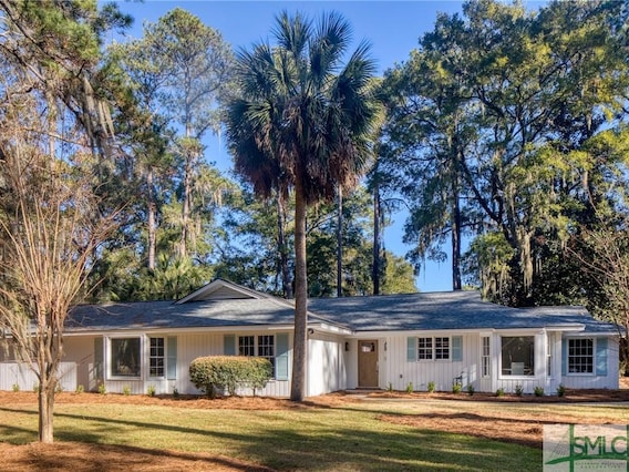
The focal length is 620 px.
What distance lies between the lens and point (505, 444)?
1020cm

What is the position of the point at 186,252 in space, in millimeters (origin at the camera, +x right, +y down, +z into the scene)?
(-7207, 904, 34645)

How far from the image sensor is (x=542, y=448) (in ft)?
32.5

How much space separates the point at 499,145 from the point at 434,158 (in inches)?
150

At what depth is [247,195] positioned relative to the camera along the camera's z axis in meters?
39.7

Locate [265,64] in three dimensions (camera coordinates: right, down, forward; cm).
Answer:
(-130, -450, 1621)

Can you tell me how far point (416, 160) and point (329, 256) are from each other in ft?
28.7

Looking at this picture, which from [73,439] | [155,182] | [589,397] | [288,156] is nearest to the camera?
[73,439]

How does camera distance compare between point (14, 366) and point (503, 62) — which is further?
point (503, 62)

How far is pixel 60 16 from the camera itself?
978 centimetres

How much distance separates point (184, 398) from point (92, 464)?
31.3 feet

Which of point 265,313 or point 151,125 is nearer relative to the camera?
point 151,125

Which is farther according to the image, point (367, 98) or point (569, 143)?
point (569, 143)

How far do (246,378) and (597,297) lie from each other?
1862 cm

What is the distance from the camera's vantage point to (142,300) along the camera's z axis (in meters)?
26.3

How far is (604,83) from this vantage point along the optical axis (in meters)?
27.2

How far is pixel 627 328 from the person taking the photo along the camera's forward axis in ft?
37.3

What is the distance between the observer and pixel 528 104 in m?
29.4

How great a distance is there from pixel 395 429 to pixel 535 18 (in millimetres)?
24412

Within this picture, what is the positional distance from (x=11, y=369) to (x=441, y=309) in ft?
49.5

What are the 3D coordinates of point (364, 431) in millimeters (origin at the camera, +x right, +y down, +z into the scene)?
(940, 3650, 11552)

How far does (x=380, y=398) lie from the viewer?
18.2 metres

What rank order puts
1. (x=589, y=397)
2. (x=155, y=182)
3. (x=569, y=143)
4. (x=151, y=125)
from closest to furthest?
(x=151, y=125)
(x=589, y=397)
(x=155, y=182)
(x=569, y=143)
